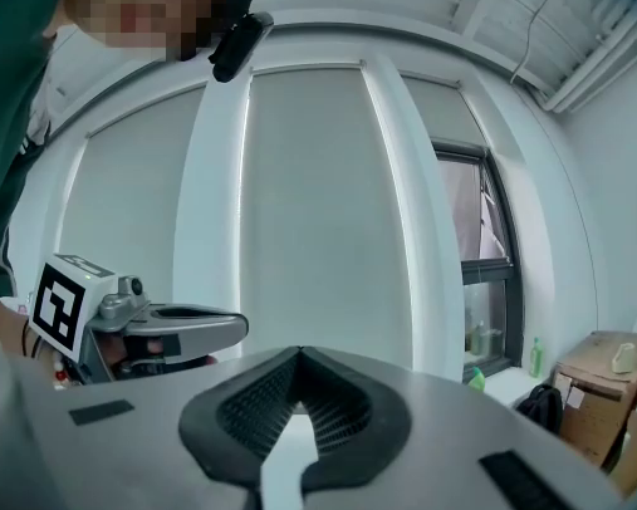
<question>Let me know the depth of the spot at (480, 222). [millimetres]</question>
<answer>About 1085 mm from the camera.</answer>
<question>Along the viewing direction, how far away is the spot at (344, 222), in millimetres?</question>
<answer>830 mm from the camera.</answer>
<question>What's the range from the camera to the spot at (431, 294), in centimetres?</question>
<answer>Maybe 66.5 cm.</answer>
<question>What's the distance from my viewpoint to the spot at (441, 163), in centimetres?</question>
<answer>About 111.2 cm.</answer>
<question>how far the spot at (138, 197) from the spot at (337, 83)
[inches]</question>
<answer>Approximately 54.3 in.</answer>
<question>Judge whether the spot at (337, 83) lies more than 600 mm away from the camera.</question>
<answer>Yes</answer>
